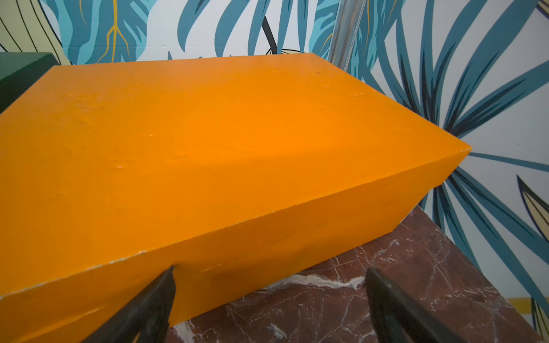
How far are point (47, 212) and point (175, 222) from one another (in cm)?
6.2

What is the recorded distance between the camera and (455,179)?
0.838 feet

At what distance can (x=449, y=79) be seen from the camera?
0.246 m

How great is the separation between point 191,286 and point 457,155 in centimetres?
21.3

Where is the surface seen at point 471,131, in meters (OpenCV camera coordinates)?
(0.243, -0.041, 0.231)

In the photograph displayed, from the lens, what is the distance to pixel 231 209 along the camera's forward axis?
101 millimetres

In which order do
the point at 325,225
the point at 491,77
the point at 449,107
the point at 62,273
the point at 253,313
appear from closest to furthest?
the point at 62,273 < the point at 325,225 < the point at 253,313 < the point at 491,77 < the point at 449,107

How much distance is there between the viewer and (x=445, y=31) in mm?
243

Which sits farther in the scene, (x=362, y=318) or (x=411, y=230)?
(x=411, y=230)

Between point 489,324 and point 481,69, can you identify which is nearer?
point 489,324

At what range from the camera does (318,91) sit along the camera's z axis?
0.208 meters

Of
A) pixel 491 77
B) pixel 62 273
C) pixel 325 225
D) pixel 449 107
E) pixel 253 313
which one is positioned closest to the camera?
pixel 62 273

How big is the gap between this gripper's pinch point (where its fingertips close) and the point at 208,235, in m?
0.037

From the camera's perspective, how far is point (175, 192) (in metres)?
0.106

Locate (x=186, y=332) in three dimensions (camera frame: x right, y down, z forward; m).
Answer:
(-0.068, 0.125, 0.157)

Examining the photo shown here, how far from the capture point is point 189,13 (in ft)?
1.088

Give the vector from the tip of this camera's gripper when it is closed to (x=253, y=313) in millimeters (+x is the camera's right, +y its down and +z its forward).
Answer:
(-15, 68, 73)

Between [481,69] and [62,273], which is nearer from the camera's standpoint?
[62,273]

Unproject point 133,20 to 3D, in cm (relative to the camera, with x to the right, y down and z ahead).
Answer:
(-22.4, -22.8, 31.8)

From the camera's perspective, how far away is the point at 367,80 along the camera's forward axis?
0.378 metres

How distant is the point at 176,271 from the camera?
10.3 cm

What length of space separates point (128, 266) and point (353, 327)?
0.181 metres

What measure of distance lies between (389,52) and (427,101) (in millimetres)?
109

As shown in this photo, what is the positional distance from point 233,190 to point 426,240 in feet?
0.811

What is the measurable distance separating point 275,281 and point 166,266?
117 millimetres

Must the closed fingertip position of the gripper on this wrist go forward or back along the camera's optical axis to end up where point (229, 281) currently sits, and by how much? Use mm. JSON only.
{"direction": "forward", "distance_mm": 44}

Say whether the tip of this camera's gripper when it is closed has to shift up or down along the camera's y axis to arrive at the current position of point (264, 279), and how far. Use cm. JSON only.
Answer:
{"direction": "down", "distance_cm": 3.8}
